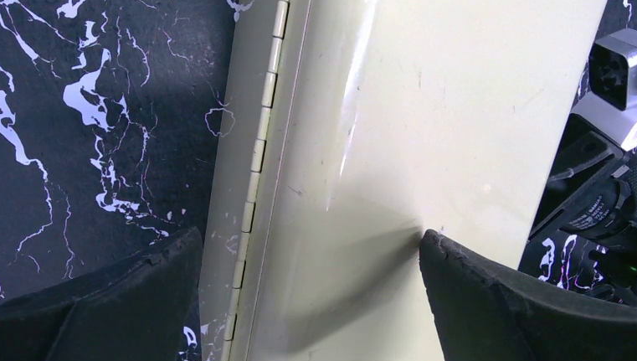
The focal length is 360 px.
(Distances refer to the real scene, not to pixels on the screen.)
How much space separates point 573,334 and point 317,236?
0.079 meters

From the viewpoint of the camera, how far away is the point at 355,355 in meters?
0.148

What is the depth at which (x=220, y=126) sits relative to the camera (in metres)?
0.298

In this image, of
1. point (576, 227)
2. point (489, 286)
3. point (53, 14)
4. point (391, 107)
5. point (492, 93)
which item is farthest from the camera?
point (576, 227)

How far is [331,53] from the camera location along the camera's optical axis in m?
0.116

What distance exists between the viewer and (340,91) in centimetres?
11.8

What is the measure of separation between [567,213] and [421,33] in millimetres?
212

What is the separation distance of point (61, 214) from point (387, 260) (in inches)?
10.33

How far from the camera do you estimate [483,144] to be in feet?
0.501

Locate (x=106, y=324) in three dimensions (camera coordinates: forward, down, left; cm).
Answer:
(7.5, 3.1, 4.5)

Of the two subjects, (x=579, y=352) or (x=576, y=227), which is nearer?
(x=579, y=352)

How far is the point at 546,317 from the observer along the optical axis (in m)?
0.072

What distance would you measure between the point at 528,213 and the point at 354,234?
0.104 m

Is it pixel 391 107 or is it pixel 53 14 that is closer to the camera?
pixel 391 107

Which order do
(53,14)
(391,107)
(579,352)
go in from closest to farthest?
(579,352) < (391,107) < (53,14)

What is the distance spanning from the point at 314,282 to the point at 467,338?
5.3cm

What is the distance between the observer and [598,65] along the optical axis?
24.4 centimetres

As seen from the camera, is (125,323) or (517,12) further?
(517,12)

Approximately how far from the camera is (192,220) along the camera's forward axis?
30.9 centimetres

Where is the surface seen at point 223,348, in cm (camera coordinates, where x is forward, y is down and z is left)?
(15.9, 7.5, 4.2)

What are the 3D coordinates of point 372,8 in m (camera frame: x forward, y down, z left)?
(0.114, -0.054, -0.017)

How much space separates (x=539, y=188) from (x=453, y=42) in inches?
3.76

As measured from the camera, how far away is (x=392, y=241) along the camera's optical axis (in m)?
0.142
